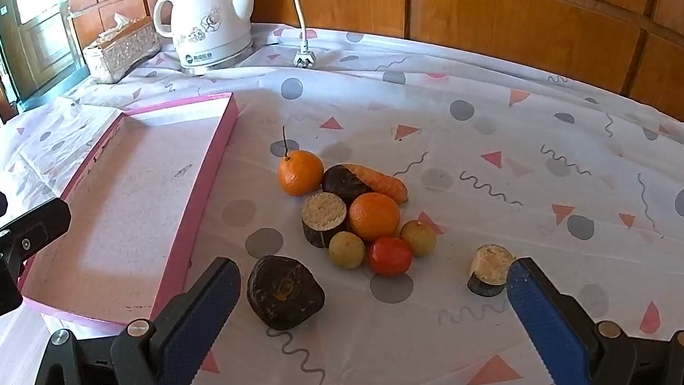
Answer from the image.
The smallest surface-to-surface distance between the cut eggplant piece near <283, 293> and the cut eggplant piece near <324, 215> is 3.2 cm.
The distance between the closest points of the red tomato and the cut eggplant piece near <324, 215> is 2.6 cm.
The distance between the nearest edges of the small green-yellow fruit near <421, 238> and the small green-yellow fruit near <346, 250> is 3.1 cm.
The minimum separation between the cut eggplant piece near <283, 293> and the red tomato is 4.0 cm.
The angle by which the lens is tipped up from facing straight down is 45°.
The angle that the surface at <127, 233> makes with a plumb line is 88°.
